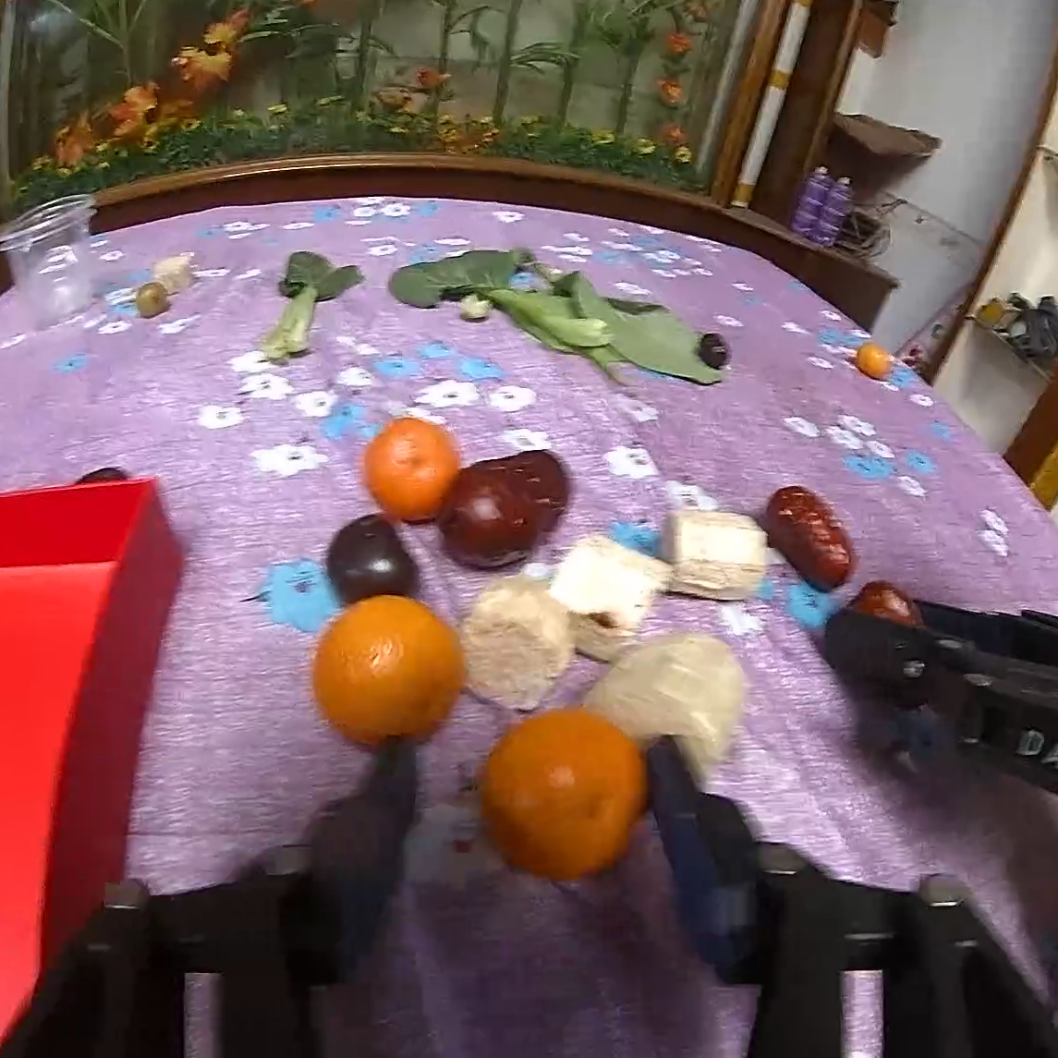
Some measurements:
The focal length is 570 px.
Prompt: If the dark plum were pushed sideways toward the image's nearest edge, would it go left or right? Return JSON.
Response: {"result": "left"}

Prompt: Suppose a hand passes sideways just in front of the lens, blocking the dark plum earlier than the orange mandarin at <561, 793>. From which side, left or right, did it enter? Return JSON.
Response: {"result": "left"}

